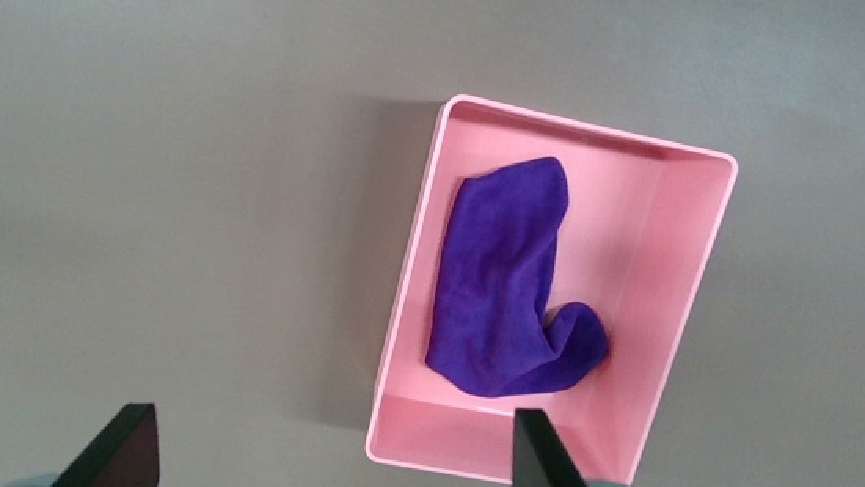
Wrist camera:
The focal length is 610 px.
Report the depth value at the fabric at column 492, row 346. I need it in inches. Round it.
23 inches
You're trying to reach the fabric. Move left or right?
right
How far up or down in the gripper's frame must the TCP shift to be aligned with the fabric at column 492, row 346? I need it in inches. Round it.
5 inches down
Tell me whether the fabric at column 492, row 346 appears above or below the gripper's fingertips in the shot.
above
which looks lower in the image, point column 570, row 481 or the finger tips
point column 570, row 481
